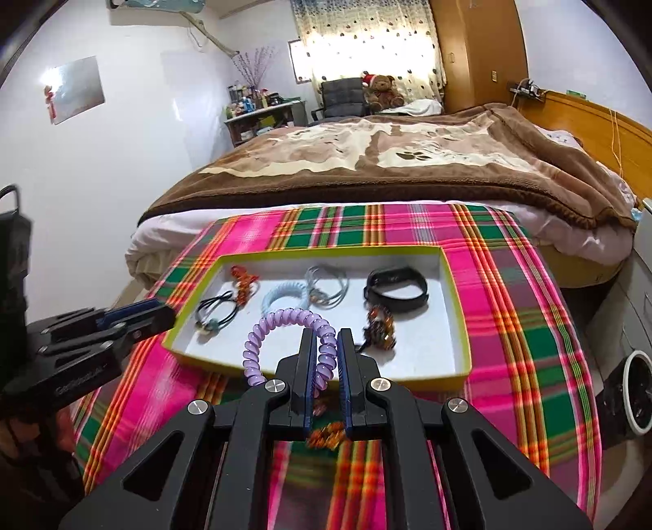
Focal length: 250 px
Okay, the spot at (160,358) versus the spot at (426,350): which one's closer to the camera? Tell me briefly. That would be the spot at (426,350).
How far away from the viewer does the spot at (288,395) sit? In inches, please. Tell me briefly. The camera is 3.0 in from the spot at (288,395).
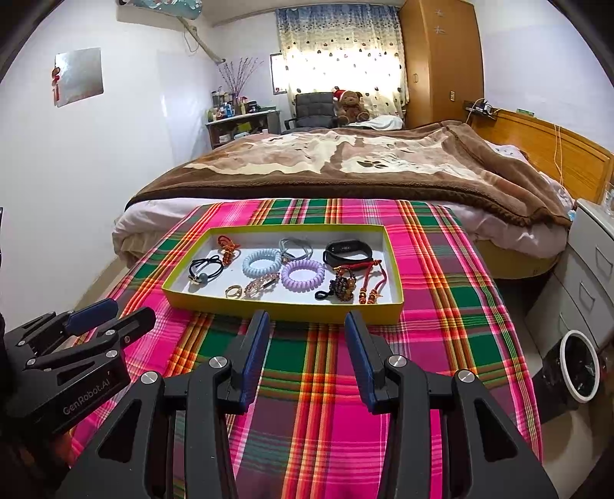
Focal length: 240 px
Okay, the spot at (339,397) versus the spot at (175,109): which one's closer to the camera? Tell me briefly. That would be the spot at (339,397).
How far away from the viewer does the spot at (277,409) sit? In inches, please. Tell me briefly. The camera is 6.7 in from the spot at (277,409).
